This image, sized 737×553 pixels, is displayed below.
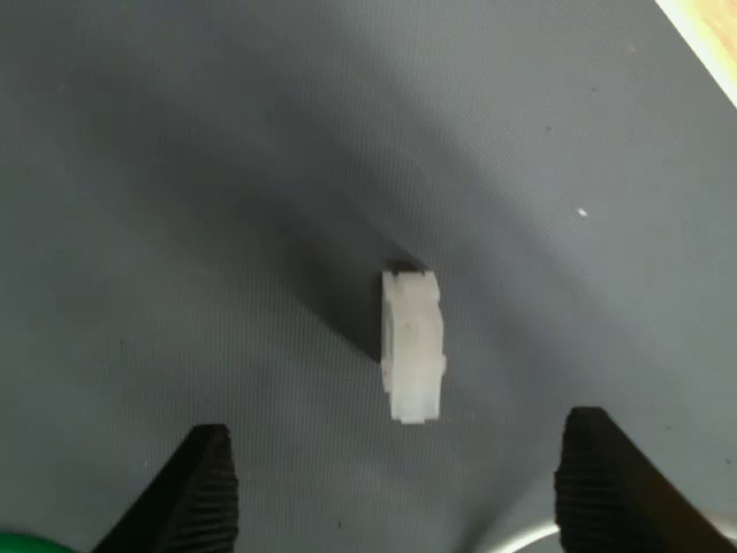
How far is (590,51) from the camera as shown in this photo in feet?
0.44

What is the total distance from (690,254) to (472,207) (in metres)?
0.05

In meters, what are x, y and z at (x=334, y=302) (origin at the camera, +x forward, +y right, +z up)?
(0.154, -0.008, -0.006)

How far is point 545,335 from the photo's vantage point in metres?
0.16

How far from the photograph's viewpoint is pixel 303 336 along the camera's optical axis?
6.17 inches

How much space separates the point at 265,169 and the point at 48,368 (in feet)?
0.23

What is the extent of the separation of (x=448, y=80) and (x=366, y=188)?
0.088 feet

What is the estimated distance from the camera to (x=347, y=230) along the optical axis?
14.8 centimetres

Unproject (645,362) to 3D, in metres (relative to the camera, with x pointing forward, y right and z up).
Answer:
(0.158, 0.062, -0.019)

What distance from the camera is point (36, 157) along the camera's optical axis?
0.468 ft

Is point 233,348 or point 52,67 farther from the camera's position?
point 233,348

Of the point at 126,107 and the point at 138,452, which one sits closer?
the point at 126,107

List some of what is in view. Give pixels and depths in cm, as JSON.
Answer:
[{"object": "white terminal", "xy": [411, 343], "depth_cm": 13.7}]

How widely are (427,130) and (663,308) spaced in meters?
0.07

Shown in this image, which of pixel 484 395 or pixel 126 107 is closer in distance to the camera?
pixel 126 107

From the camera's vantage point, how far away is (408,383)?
0.14 m

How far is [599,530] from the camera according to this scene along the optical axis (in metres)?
0.10

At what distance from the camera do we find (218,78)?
13.7 centimetres
